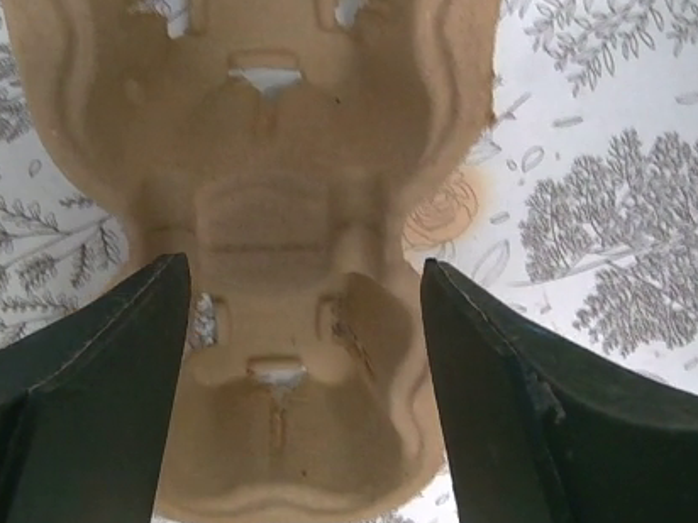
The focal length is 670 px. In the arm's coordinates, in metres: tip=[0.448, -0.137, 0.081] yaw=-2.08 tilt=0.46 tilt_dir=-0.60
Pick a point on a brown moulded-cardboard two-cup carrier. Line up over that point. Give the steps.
Brown moulded-cardboard two-cup carrier: pixel (258, 66)
Going straight down, the gripper lands at: (302, 241)
Gap right in the picture ≈ -0.010 m
Gap up in the picture ≈ 0.033 m
Picture right, in the arm's axes = (cos(yaw), sin(yaw)) = (cos(-2.08), sin(-2.08)) = (-0.487, -0.873)
Picture up, in the arm's axes = (-sin(yaw), cos(yaw)) = (0.873, -0.487)
Move = gap right * picture right + gap up * picture up = -0.010 * (-0.487, -0.873) + 0.033 * (0.873, -0.487) = (0.034, -0.007) m
Target = tip + move = (0.448, -0.137) + (0.034, -0.007) = (0.482, -0.144) m
Distance to move = sqrt(0.034^2 + (-0.007)^2) = 0.035 m
Lined up before the move (within 0.02 m)? 0.035 >= 0.02, so no
